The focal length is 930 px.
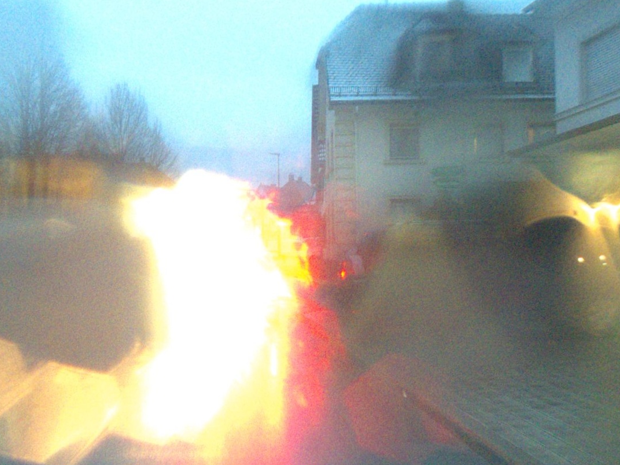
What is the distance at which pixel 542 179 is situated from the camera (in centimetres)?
3446

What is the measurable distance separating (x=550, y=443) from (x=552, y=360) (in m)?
5.11

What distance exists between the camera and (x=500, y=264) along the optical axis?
15.0 meters

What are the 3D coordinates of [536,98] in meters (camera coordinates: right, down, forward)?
(8.19, -4.61, 34.14)

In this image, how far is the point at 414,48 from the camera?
34966 mm

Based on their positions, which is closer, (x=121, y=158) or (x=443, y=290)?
(x=443, y=290)

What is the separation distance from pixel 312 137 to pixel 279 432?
34.8 metres

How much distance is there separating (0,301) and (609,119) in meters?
18.7

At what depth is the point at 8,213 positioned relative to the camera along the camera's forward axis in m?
29.0

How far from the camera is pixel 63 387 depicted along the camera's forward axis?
96.2ft

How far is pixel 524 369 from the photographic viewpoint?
37.6ft

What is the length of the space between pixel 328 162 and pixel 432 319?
2640 centimetres

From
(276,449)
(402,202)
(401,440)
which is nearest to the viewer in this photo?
(276,449)

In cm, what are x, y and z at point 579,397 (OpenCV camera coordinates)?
(270, 158, 941)

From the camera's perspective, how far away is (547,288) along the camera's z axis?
1491cm

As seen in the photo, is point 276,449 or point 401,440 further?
point 401,440

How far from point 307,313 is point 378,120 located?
14438mm

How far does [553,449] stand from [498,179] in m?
27.8

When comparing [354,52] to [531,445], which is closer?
[531,445]

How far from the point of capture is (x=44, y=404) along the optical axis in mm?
29180

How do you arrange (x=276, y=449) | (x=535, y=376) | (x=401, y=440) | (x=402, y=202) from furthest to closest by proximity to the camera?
(x=402, y=202)
(x=535, y=376)
(x=401, y=440)
(x=276, y=449)

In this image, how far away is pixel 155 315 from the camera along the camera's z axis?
42.5 meters

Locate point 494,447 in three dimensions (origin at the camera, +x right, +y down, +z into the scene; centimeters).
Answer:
(147, 164, 747)
